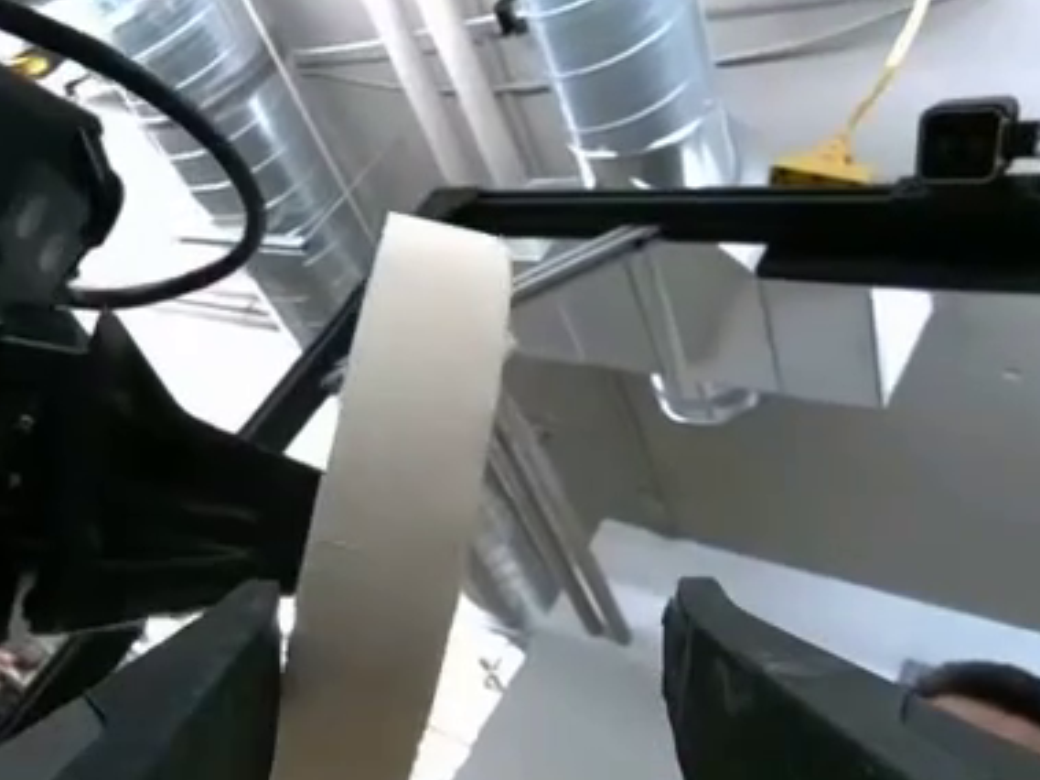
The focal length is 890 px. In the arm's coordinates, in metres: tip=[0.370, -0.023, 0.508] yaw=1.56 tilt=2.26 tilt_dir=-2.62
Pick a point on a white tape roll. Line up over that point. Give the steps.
White tape roll: pixel (399, 501)
Going straight down, the gripper lands at: (453, 668)
Offset right in the picture ≈ -0.015 m
Offset up in the picture ≈ -0.008 m, ignoring height (the point only appears above the landing spot because of the viewpoint)
Picture right, in the arm's axes = (cos(yaw), sin(yaw)) = (cos(1.56), sin(1.56)) = (0.011, 1.000)
Picture up, in the arm's axes = (-sin(yaw), cos(yaw)) = (-1.000, 0.011)
Move = offset right × picture right + offset up × picture up = -0.015 × (0.011, 1.000) + (-0.008) × (-1.000, 0.011) = (0.008, -0.015) m
Target = tip + move = (0.370, -0.023) + (0.008, -0.015) = (0.378, -0.038) m
Distance to move = √(0.008² + (-0.015)²) = 0.017 m
Lined up before the move (within 0.02 m)? 0.017 < 0.02, so yes
